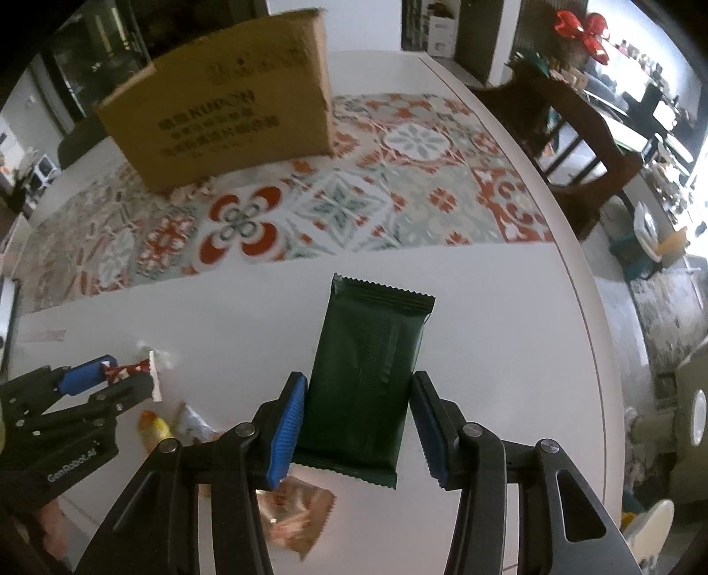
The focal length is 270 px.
Quick check: how far is the dark green packet at pixel (367, 381) from the white table at pixel (487, 354), in meters?
Answer: Roughly 0.100 meters
Quick check: how far is the spot at pixel (575, 408) from the spot at pixel (320, 482), in meters?
Answer: Roughly 0.189 meters
Quick check: how far is the spot at pixel (454, 450) from the spot at pixel (347, 163), in meters?
Answer: Roughly 0.253 meters
